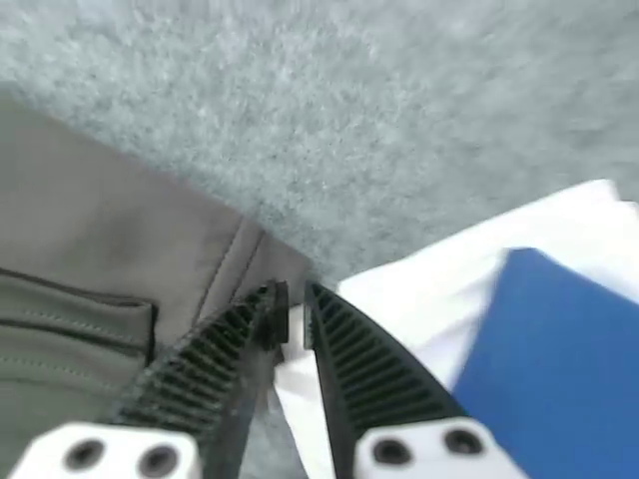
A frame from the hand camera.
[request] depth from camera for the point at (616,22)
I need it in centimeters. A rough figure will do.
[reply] 16
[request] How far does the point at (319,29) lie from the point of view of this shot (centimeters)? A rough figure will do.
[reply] 14
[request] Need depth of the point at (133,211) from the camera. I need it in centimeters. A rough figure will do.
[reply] 15
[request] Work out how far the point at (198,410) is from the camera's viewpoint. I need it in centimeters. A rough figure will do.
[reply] 8
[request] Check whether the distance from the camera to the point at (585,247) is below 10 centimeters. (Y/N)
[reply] N
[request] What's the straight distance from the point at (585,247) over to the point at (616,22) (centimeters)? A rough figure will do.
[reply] 8
